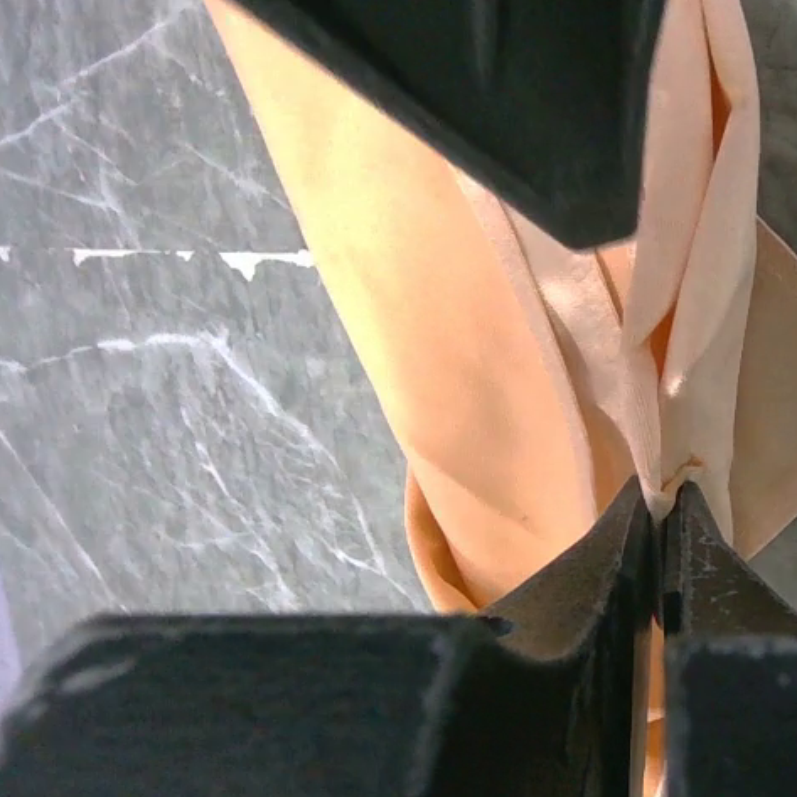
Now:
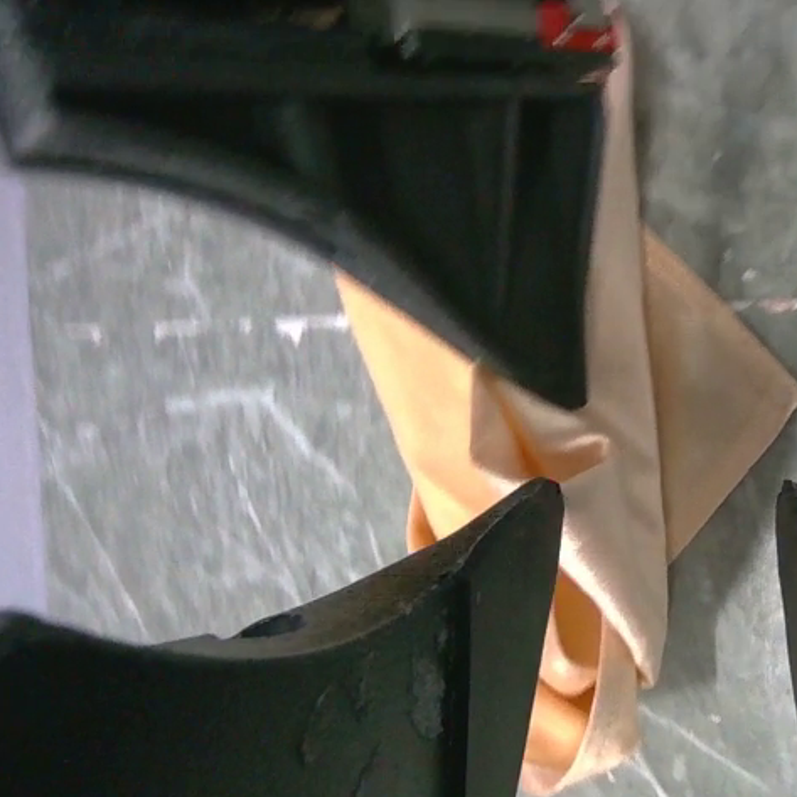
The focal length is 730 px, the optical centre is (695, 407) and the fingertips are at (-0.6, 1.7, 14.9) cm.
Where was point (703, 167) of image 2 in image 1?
[786, 83]
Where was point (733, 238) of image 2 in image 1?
out of view
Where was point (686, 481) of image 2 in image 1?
[761, 481]
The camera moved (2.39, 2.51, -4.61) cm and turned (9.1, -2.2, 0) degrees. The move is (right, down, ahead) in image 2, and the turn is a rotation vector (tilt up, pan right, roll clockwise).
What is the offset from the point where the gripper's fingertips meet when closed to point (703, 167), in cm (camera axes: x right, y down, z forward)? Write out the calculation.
In image 1: (786, 83)
Lens distortion: small
Without the rotation = (786, 83) rotated by (-9.1, 2.2, 0) degrees = (809, 212)
Shift in x = 809 - 703 = 106 px
Pixels from centre = 809 - 695 = 114 px
Depth = (focal length * move right - pixels from centre * move ahead) / shift = (730 * 2.39 - 114 * (-4.61)) / 106 = (1744.7 - (-525.54)) / 106 = 2270.24 / 106 = 21.4 cm
Right of the camera = (x - centre x) * depth / focal length = (703 - 695) * 21.4 / 730 = 0.2 cm
Down from the camera = (y - centre y) * depth / focal length = (167 - 407) * 21.4 / 730 = -7.0 cm
Offset = (right, down, depth) - fingertips = (0.2, -7.0, 21.4) - (-0.6, 1.7, 14.9) = (0.8, -8.7, 6.5) cm
Would closing now pinch that exact spot? no
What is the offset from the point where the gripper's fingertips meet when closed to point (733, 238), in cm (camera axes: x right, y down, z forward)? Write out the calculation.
In image 1: out of view, so can't triangulate
Depth ~ 21.0 cm
Right of the camera = (x - centre x) * depth / focal length = (733 - 695) * 21.0 / 730 = 1.1 cm
Down from the camera = (y - centre y) * depth / focal length = (238 - 407) * 21.0 / 730 = -4.9 cm
Offset = (right, down, depth) - fingertips = (1.1, -4.9, 21.0) - (-0.6, 1.7, 14.9) = (1.7, -6.6, 6.1) cm
Would closing now pinch that exact spot? no
